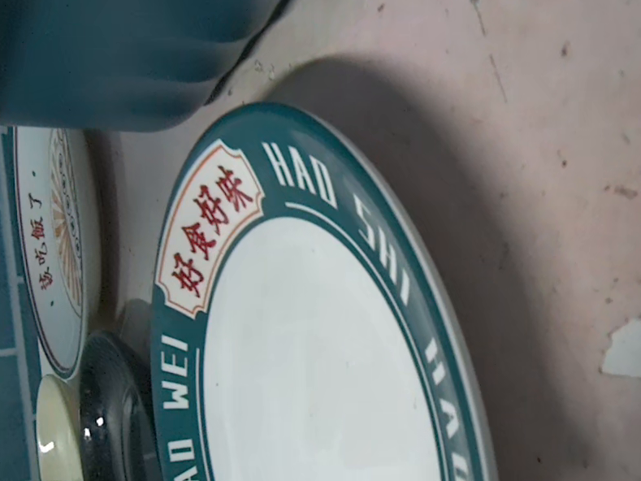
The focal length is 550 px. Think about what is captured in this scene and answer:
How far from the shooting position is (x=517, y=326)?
0.105 m

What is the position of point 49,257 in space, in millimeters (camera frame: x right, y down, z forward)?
(-177, 18, 456)

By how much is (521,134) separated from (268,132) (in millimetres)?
63

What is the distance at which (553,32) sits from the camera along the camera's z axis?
0.100 metres

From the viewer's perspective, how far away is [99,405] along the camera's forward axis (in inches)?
13.01

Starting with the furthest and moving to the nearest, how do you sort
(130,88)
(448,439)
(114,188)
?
1. (114,188)
2. (130,88)
3. (448,439)

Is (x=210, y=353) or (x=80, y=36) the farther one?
(x=210, y=353)

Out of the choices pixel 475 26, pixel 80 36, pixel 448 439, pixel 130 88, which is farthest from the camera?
pixel 130 88

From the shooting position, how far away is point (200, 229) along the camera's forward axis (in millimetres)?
197

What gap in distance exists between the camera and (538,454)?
99mm

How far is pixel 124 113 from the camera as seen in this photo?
202 millimetres

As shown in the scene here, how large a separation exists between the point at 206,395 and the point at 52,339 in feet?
0.811

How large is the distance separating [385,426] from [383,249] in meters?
0.044

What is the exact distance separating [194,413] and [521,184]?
0.163 metres

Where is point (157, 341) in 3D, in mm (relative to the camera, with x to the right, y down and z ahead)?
(-58, 38, 230)

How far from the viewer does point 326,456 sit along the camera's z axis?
0.506 ft

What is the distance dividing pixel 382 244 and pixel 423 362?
24 mm

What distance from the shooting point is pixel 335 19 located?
16.1 cm

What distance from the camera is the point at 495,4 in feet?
0.368

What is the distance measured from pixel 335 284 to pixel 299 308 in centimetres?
2.1

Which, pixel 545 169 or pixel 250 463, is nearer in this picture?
pixel 545 169

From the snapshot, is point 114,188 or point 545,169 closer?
point 545,169

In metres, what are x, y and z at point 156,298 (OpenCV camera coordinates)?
(-0.057, 0.023, 0.229)
